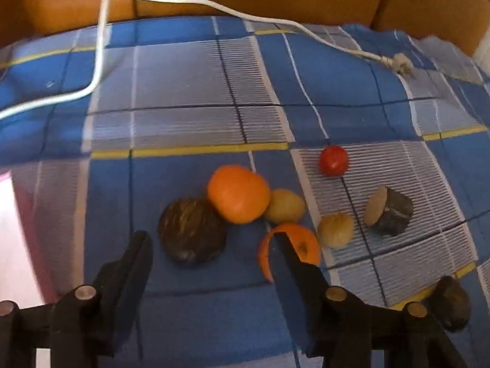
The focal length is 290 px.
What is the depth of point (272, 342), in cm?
14.6
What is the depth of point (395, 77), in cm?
27.1
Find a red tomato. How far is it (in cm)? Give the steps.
Pixel: (334, 159)
Opposite edges: (333, 145), (333, 176)
Size in the image = 176 - 145 = 31 px
Actual size ≈ 2.4 cm
Distance = focal length × actual size / size in the image = 290 × 2.4 / 31 = 22.5 cm
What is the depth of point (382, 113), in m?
0.268
